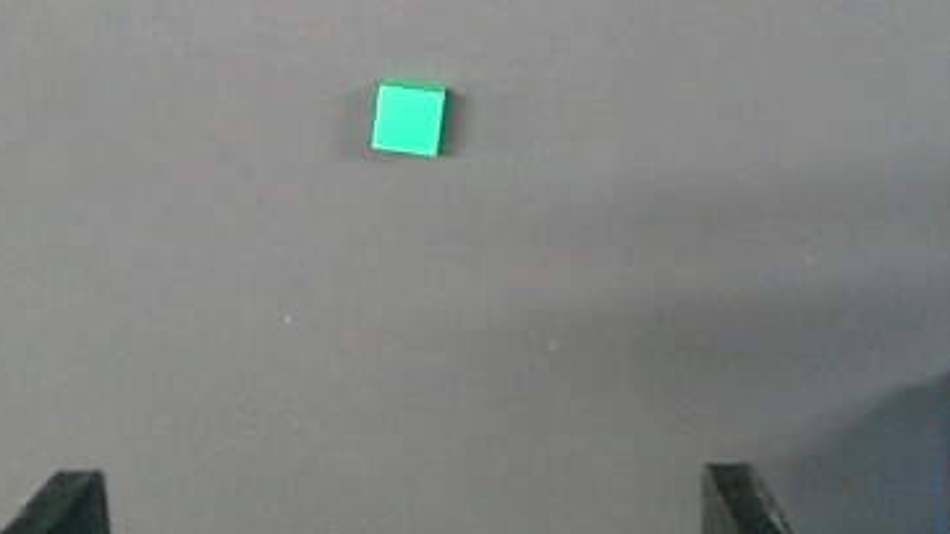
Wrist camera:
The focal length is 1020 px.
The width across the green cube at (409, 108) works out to 3.8 cm.
